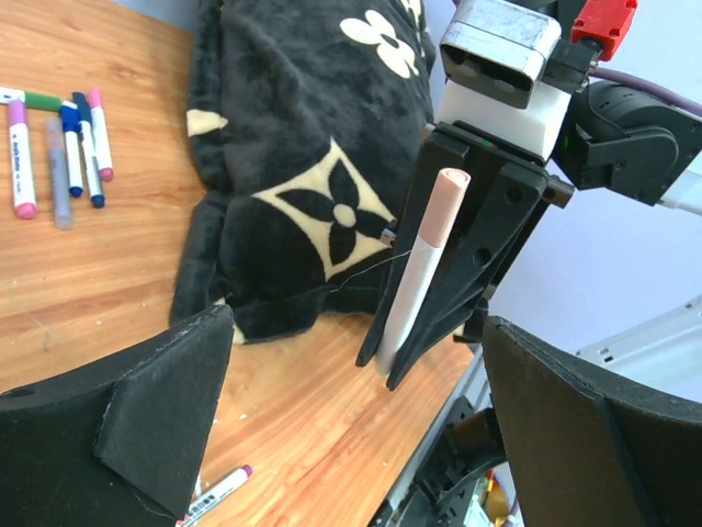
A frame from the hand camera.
Question: What's the grasp width for the pale pink cap at pixel (452, 180)? In cm, please.
Answer: 1.2 centimetres

Question: Quick one: the pale pink cap at pixel (452, 180) or the short purple cap at pixel (20, 112), which is farther out from the camera?
Answer: The short purple cap

Question: How far from the pale pink cap at pixel (452, 180) is the black flowered blanket at pixel (310, 104)? In cm, please.
Answer: 32.1 centimetres

Question: Estimate the actual length of the pale pink cap at pixel (452, 180). In cm, please.
Answer: 3.1 centimetres

